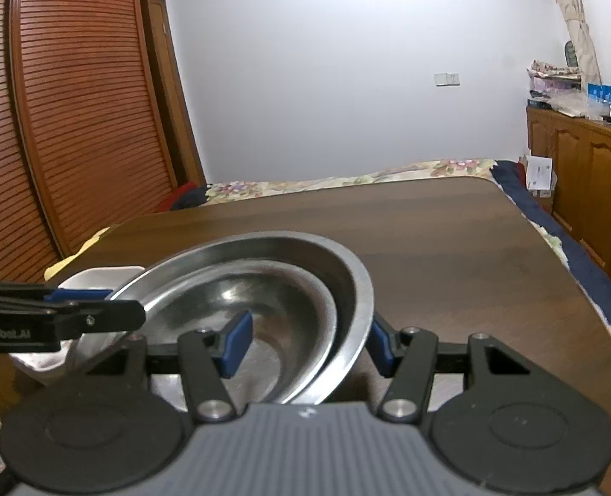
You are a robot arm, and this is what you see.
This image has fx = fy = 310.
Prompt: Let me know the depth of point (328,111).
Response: 2.0 meters

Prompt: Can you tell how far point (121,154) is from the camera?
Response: 1.1 meters

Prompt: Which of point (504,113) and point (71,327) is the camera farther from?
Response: point (504,113)

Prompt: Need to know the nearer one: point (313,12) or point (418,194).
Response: point (418,194)

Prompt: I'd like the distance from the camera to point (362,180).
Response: 1.4 meters

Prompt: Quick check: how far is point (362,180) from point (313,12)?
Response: 1.3 meters

